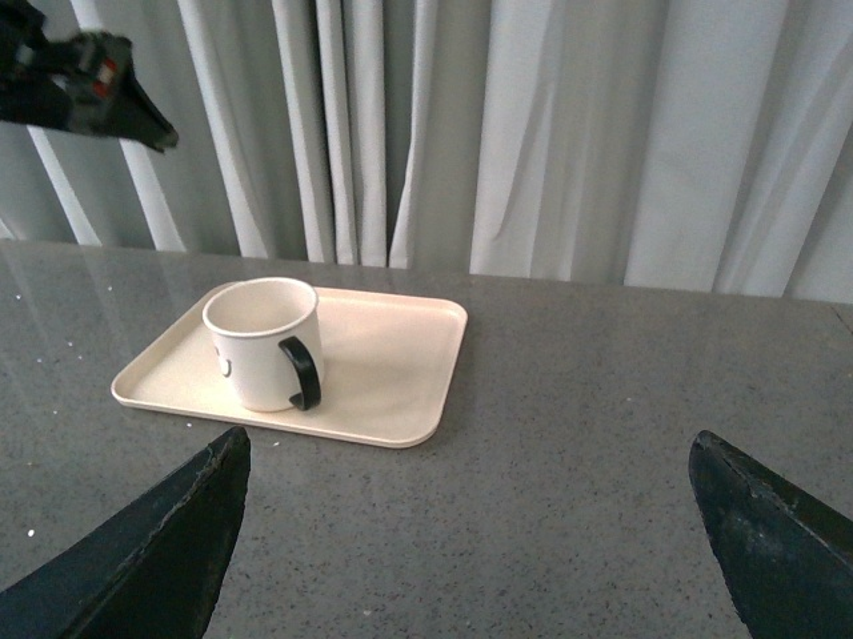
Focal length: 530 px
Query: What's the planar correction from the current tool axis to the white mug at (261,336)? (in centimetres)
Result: left: 13.7, down: 14.3
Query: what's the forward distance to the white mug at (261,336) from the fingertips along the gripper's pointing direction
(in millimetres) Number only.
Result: 275
